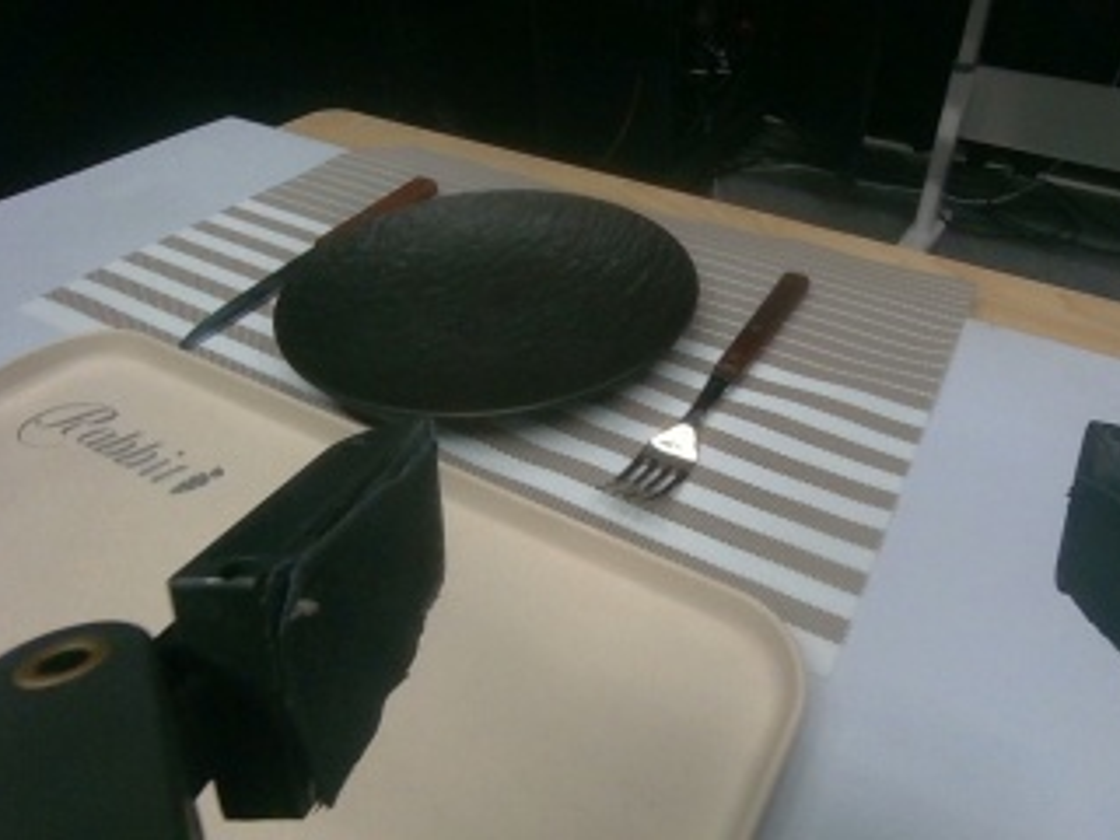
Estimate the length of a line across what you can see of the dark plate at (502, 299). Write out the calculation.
Actual size ≈ 20.6 cm
Edges: (274, 321), (699, 286)
Apparent size = √((699 - 274)² + (321 - 286)²) = 426 px
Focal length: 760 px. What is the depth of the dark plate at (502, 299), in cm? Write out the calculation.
Distance = focal length · actual size / apparent size = 760 · 20.6 / 426 = 36.8 cm
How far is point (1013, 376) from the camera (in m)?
0.378
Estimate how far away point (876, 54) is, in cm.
155.6
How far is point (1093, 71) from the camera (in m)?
1.629
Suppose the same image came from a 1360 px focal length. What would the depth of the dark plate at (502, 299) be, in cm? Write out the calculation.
Distance = focal length · actual size / apparent size = 1360 · 20.6 / 426 = 65.8 cm
